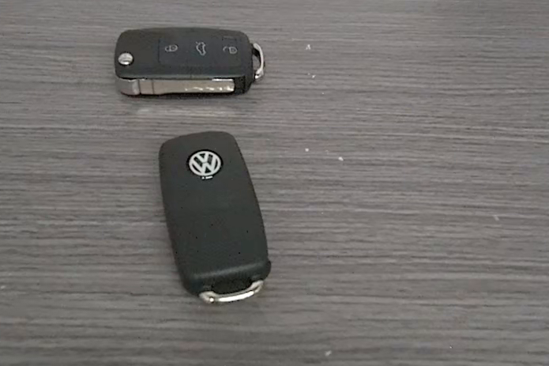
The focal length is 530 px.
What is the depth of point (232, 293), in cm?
18.6
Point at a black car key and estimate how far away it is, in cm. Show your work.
Location: (215, 223)
Edge pixels: (193, 134), (232, 300)
Apparent size = sqrt((232 - 193)^2 + (300 - 134)^2) = 171 px
Real size: about 6.6 cm
Distance from the camera = focal length * real size / apparent size = 530 * 6.6 / 171 = 20.5 cm
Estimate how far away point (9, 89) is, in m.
0.255
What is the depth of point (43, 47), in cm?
27.6
